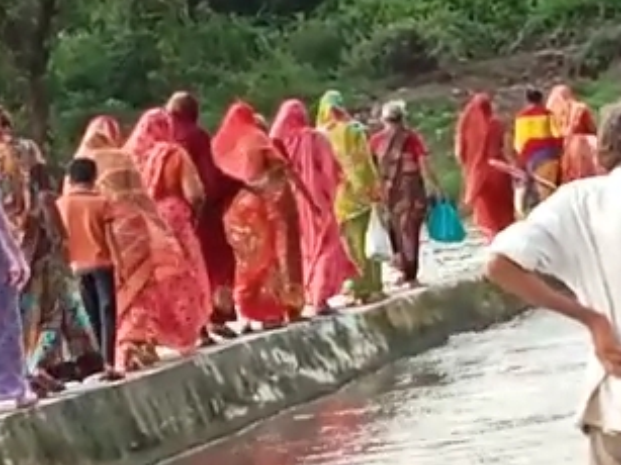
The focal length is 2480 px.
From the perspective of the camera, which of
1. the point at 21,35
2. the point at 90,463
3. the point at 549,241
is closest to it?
the point at 549,241

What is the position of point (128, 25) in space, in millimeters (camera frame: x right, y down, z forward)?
(-4066, -4636, 55724)

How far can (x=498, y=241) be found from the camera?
19.9 feet

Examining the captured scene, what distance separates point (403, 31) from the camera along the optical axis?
5605 centimetres

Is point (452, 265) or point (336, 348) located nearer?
point (336, 348)

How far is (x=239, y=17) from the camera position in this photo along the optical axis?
200 ft

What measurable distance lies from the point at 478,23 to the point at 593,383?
5193 cm

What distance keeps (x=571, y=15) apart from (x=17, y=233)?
1803 inches

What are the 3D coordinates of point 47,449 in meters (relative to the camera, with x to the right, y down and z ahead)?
(-1.25, 1.04, 11.86)

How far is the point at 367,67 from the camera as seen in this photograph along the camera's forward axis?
185ft

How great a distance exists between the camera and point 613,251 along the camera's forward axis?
19.7 feet

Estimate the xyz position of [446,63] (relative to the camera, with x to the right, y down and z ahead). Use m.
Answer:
(3.06, -3.82, 55.97)

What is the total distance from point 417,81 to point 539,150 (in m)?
31.9

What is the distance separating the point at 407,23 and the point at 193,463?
145ft

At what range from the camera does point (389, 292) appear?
61.6 ft

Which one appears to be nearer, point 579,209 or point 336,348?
point 579,209

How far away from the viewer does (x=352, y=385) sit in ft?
51.8

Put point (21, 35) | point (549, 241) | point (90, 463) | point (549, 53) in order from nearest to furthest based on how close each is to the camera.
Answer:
point (549, 241), point (90, 463), point (21, 35), point (549, 53)

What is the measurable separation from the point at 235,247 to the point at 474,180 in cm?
809

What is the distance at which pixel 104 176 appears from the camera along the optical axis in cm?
1361

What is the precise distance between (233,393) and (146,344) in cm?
60

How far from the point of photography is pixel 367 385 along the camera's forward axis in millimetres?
15661
